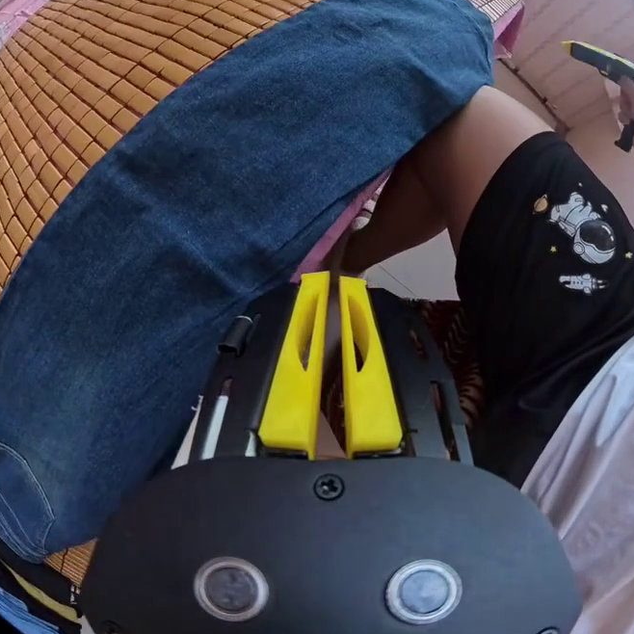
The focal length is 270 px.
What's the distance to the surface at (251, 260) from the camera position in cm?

~20.0cm

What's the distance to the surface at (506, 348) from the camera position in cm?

~20.8cm

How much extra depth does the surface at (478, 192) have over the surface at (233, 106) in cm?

~3.6cm

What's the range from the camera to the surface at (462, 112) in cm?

~21.8cm

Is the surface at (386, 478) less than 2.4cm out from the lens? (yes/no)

No

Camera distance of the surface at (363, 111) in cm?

~20.0cm

